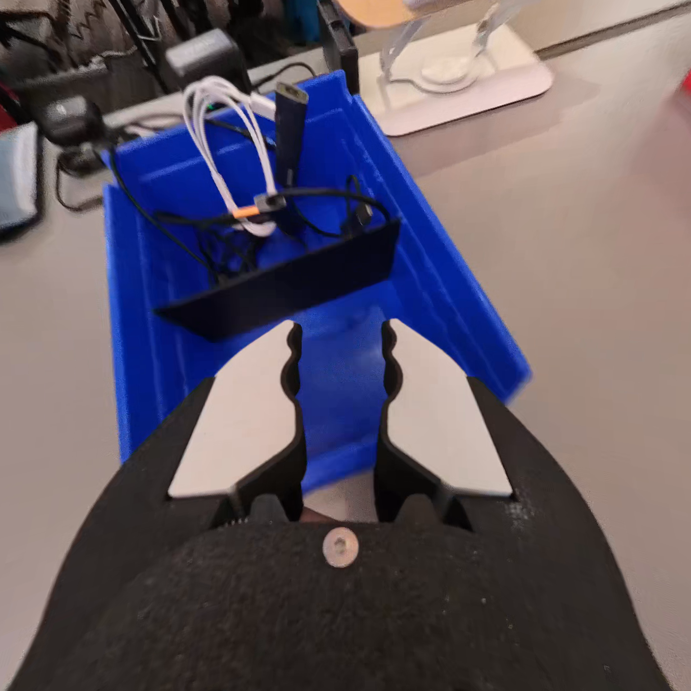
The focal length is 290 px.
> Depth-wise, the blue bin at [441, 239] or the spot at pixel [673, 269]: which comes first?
Going with the blue bin at [441, 239].
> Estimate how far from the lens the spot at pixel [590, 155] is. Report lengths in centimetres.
I'd estimate 31.4 cm.
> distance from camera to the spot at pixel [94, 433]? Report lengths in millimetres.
That's 268 mm.
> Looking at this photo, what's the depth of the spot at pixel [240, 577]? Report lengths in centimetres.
The camera is 4.5 cm from the spot at pixel [240, 577].
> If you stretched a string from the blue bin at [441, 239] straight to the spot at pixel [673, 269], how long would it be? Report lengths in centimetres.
Around 24.8 cm, point to point.
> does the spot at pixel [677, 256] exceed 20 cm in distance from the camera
Yes
